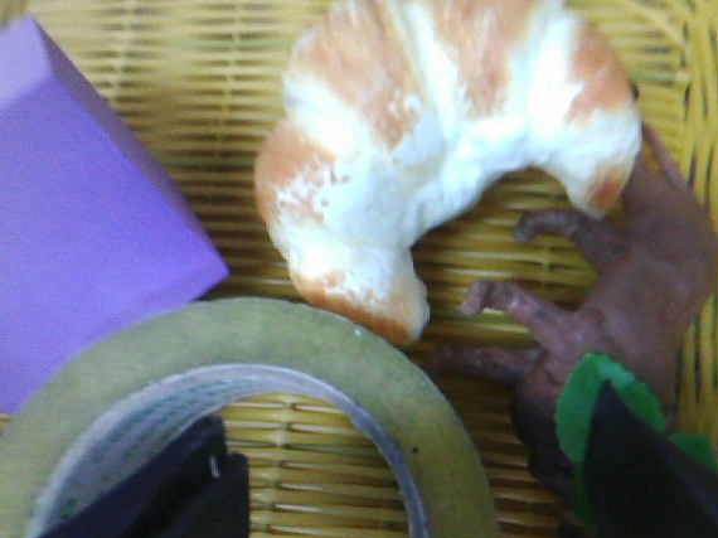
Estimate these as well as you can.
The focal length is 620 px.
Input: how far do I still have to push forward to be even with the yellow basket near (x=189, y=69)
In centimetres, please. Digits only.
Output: 12.1
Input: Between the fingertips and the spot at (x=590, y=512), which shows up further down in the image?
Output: the spot at (x=590, y=512)
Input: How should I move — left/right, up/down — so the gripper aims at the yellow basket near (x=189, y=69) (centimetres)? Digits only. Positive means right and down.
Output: [-7.3, -6.6]
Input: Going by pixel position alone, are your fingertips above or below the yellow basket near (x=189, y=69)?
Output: below
